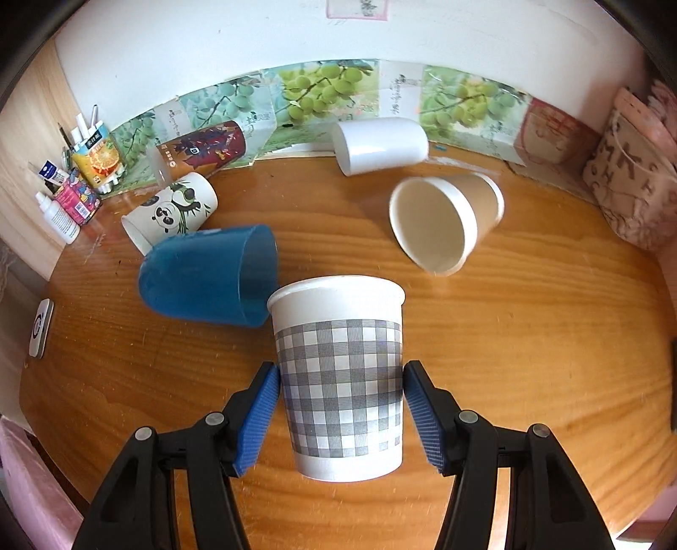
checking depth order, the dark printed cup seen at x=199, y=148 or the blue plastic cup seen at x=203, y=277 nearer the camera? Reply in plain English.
The closer one is the blue plastic cup.
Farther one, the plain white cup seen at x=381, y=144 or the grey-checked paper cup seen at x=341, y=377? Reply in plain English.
The plain white cup is the more distant one.
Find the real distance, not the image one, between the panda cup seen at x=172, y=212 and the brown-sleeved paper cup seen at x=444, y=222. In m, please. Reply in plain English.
Somewhere around 0.219m.
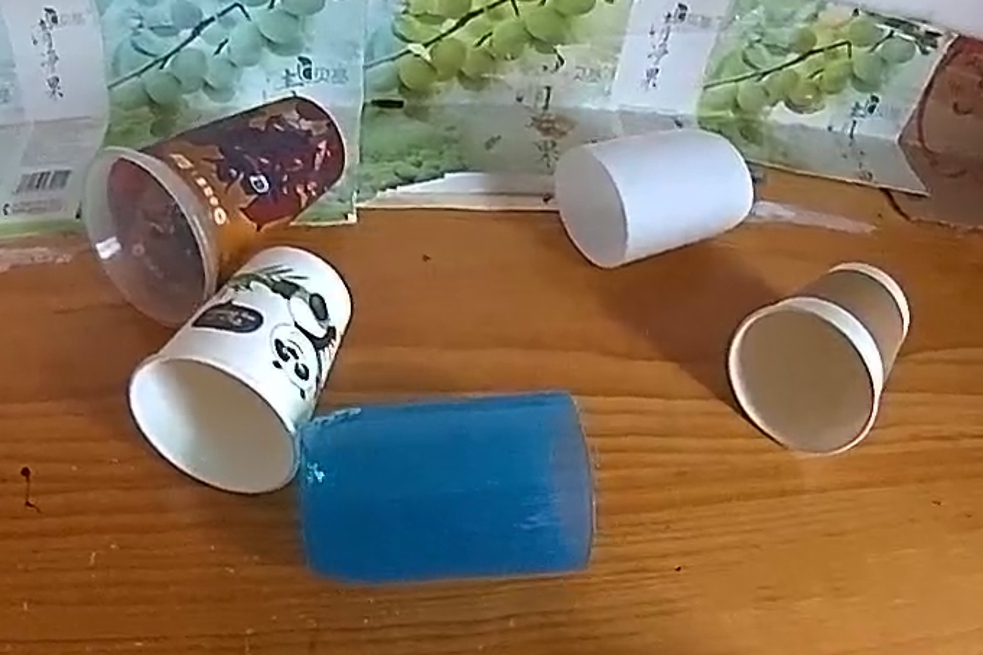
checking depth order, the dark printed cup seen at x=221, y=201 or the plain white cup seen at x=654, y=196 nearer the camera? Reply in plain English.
The closer one is the dark printed cup.
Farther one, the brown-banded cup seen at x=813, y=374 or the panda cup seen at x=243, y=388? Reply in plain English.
The brown-banded cup is the more distant one.
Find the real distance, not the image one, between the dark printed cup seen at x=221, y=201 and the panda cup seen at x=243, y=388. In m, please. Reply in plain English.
Somewhere around 0.092m.
